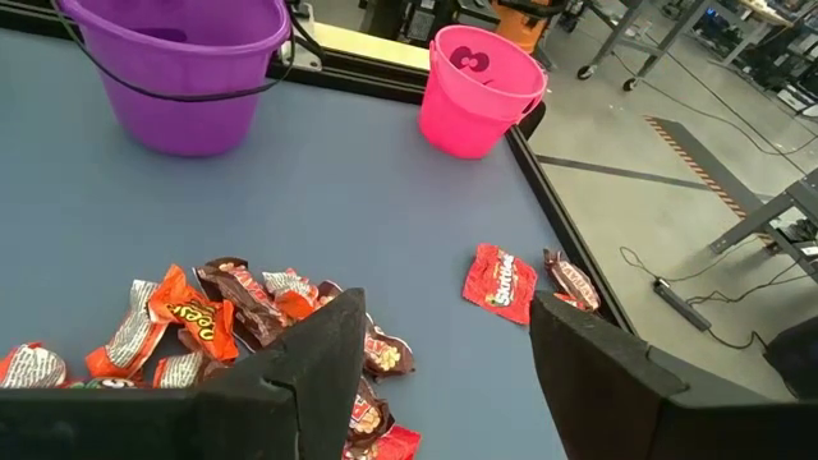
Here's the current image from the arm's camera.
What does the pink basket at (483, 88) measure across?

12.2 centimetres

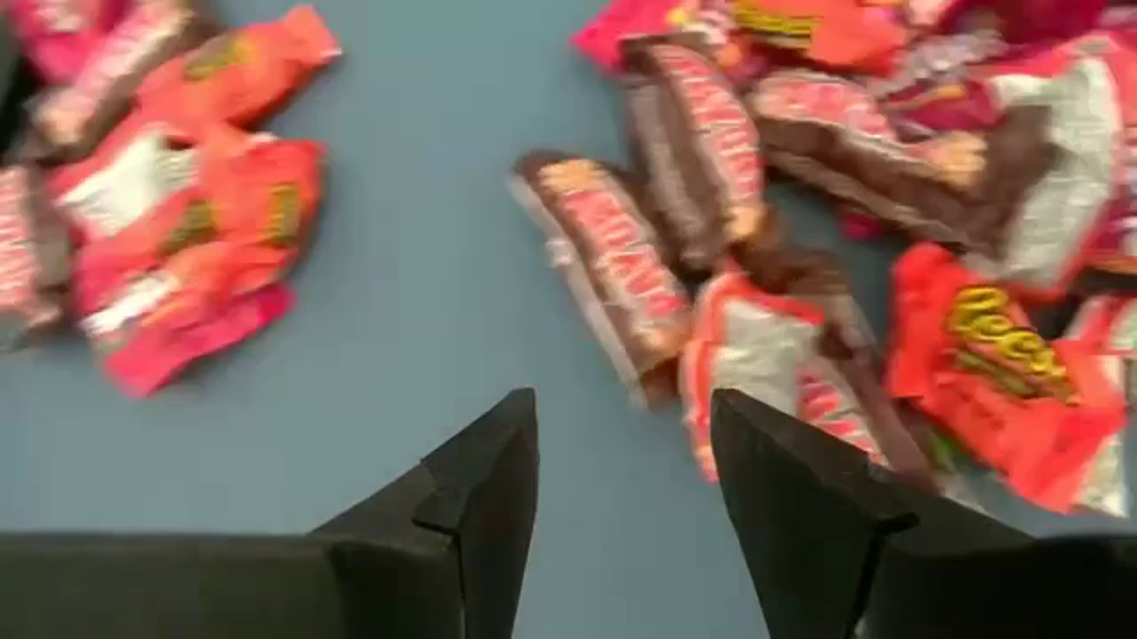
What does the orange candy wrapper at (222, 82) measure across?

3.6 centimetres

